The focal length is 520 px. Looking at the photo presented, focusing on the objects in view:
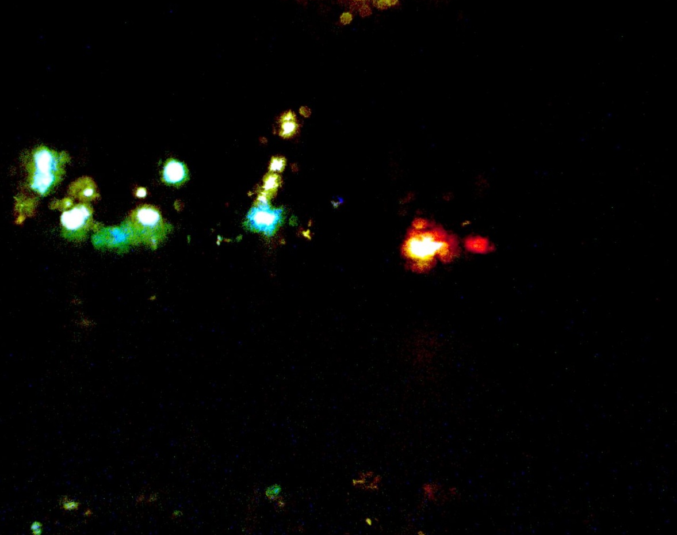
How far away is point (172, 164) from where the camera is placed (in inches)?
932

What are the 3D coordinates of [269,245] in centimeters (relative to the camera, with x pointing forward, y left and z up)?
(2993, 420, 131)

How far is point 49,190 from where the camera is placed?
15.8 metres

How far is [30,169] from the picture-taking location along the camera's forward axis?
63.5 ft

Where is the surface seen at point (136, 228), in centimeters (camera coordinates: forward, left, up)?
(2256, 929, 177)

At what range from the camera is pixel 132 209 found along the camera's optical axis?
22.5 meters

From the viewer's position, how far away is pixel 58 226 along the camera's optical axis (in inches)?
784

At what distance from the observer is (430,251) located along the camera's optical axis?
28.5 feet

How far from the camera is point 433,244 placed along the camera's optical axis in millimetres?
8599

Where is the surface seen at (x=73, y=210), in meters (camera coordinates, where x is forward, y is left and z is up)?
(20.17, 11.06, 2.33)

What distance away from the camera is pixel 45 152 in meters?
19.4

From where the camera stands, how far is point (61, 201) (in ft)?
52.7
